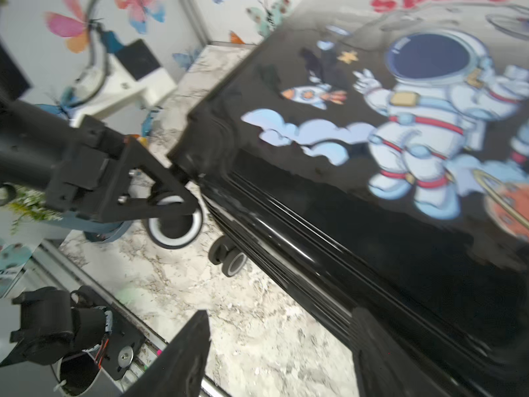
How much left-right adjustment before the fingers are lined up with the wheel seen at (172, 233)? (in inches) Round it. Left: 4 inches
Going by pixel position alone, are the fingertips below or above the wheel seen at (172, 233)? Below
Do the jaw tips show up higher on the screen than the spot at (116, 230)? No
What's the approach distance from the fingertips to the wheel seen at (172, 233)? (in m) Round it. 0.11 meters
